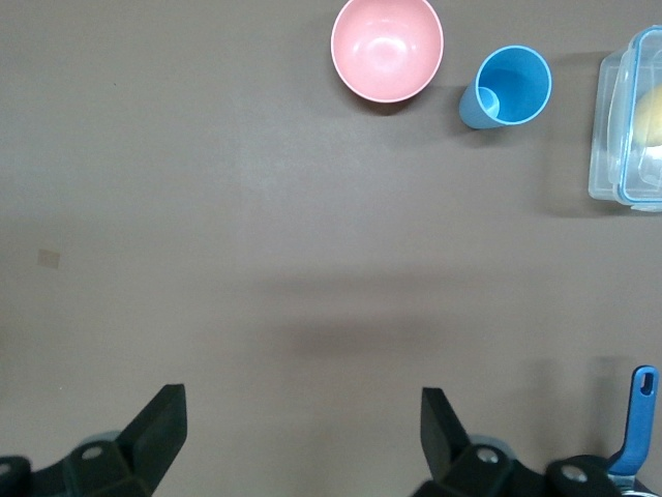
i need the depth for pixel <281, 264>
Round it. Relative to the camera, pixel <281, 264> sits at a depth of 0.56 m.
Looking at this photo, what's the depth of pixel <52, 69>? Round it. Pixel <52, 69> appears at a camera distance of 0.53 m.
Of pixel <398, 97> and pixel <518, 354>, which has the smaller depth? Comparing pixel <398, 97> and pixel <518, 354>, the smaller distance from the camera belongs to pixel <398, 97>.
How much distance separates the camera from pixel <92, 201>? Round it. The distance from the camera to pixel <92, 201> is 0.55 m.
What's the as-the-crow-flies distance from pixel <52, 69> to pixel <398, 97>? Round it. The Euclidean distance from pixel <52, 69> to pixel <398, 97> measures 0.46 m.
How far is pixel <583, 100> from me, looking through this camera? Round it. The distance between the lens and pixel <583, 100> is 0.53 m.
